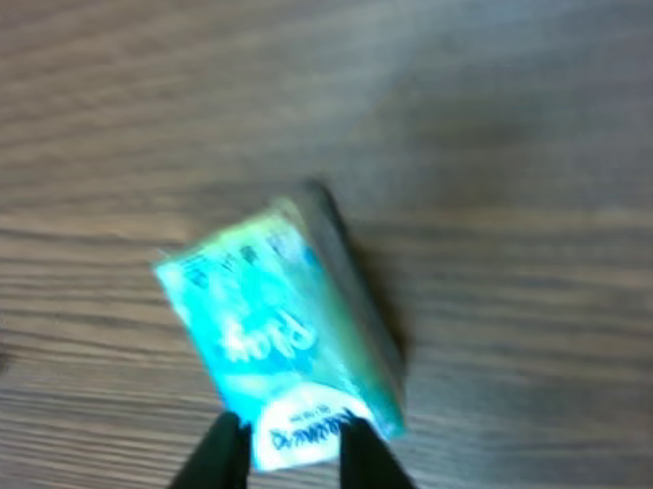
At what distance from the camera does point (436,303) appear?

That's 16.3 cm.

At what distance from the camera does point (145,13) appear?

That's 16.0 cm.

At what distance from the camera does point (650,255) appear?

That's 14.8 cm.

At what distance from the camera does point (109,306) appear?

That's 18.8 cm.

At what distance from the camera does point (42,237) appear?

That's 18.6 cm.

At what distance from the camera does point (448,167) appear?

That's 15.3 cm.

